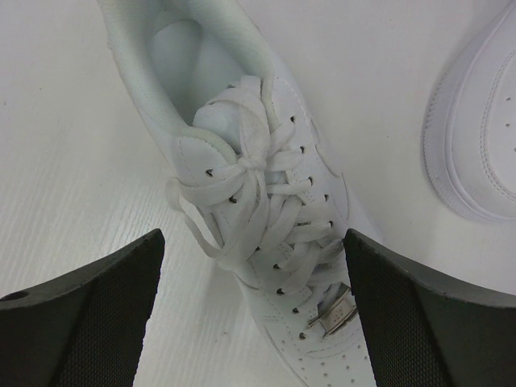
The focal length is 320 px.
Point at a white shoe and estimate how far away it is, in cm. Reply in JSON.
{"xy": [470, 131], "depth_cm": 20.1}
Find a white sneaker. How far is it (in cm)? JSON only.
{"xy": [259, 175], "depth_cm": 11.5}
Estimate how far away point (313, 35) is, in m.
0.244
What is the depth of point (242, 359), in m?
0.210
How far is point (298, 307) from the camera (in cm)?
14.6
